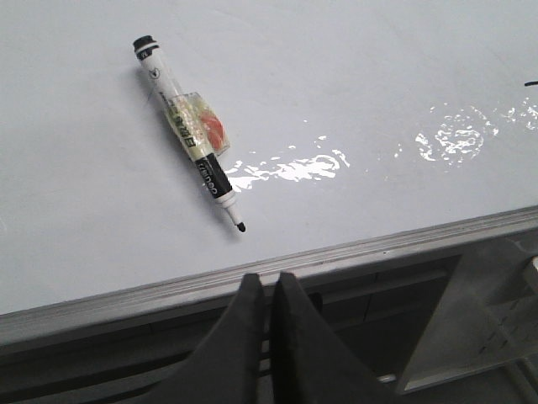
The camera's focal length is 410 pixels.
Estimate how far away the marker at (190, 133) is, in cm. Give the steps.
True size ≈ 13.3 cm
Edges: (139, 39), (244, 231)
Apparent size = √((244 - 139)² + (231 - 39)²) = 219 px
Depth = focal length · true size / apparent size = 410 · 13.3 / 219 = 24.9 cm
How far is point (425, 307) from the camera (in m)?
0.489
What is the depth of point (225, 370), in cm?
6.8
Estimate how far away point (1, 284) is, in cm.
26.0
